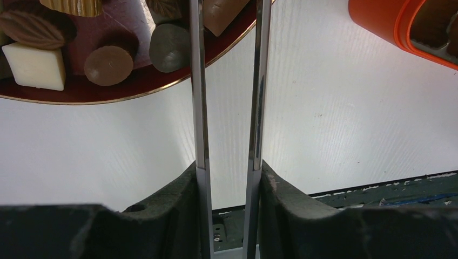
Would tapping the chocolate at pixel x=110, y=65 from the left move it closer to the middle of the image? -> yes
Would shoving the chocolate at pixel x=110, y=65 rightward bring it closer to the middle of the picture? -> yes
